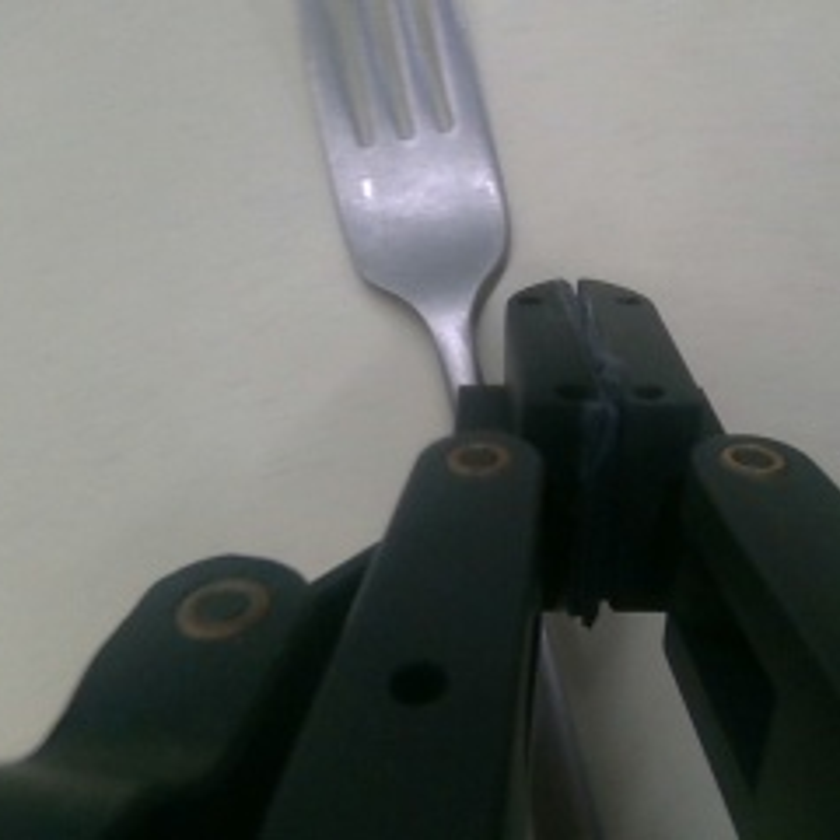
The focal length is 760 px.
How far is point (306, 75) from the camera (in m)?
0.111
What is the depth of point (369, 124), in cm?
11.1
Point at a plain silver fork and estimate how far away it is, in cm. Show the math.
Location: (404, 148)
Endpoints: (338, 206), (498, 169)
Size in pixels = √((498 − 338)² + (206 − 169)²) = 164 px
Actual size ≈ 2.4 cm
Distance = focal length × actual size ÷ size in pixels = 760 × 2.4 ÷ 164 = 11.1 cm
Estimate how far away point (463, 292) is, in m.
0.108
